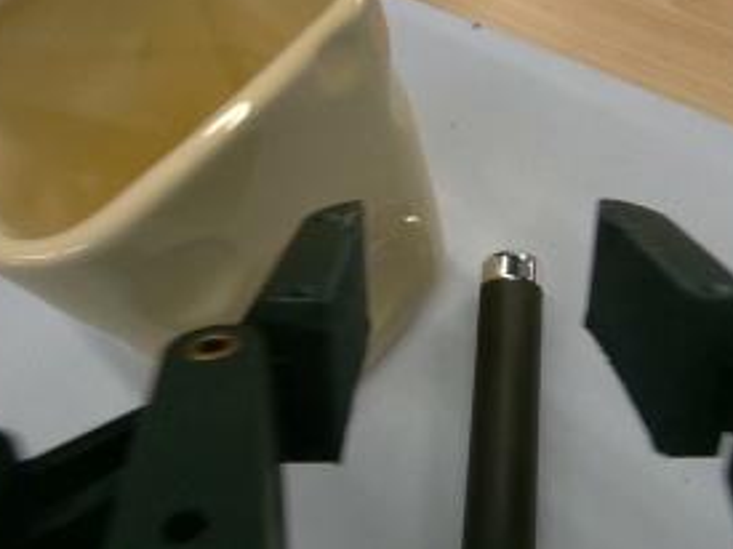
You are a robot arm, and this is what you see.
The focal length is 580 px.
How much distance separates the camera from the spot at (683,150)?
I'd say 19.5 centimetres.

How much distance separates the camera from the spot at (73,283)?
I'd say 9.7 centimetres.

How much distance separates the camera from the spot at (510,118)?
I'd say 22.0 centimetres.

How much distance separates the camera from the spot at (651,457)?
I'd say 15.4 centimetres.

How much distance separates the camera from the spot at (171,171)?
I'd say 9.3 centimetres.

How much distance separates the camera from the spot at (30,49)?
I'd say 14.0 centimetres.

